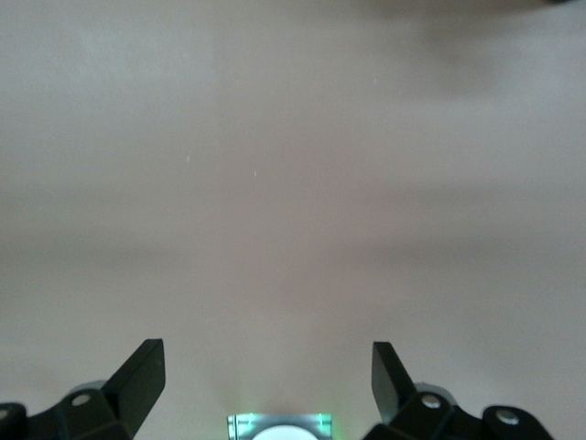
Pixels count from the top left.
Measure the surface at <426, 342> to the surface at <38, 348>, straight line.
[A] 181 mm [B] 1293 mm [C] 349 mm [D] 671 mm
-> D
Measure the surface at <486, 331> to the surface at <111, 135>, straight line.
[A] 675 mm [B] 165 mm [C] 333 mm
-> A
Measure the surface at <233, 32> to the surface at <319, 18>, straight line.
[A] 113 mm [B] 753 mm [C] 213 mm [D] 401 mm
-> A
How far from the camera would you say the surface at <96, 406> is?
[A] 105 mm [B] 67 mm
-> A
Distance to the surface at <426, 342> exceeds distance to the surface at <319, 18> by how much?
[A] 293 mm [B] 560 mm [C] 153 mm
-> C
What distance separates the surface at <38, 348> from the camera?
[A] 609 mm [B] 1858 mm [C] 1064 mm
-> A
